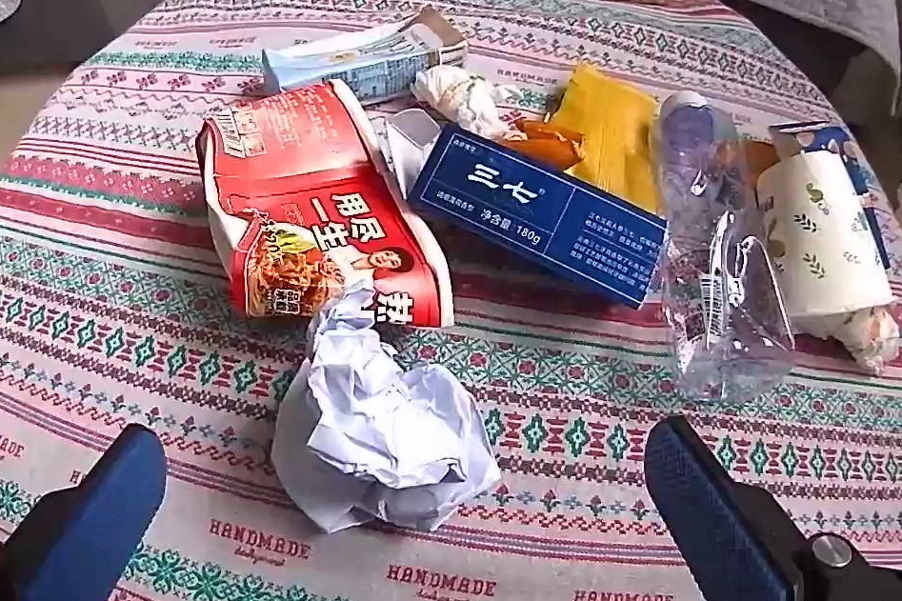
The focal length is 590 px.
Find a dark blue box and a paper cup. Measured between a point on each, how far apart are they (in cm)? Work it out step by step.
Dark blue box: at (588, 235), depth ≈ 23.0 cm
Paper cup: at (815, 227), depth ≈ 22.8 cm
Offset across the image ≈ 12.0 cm
Depth offset = 23.0 − 22.8 = 0.2 cm
Total distance = √(offset across the image² + depth offset²) = √(12.0² + 0.2²) = 12.0 cm
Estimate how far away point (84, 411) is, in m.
0.235
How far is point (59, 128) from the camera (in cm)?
34.9
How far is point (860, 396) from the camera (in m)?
0.234
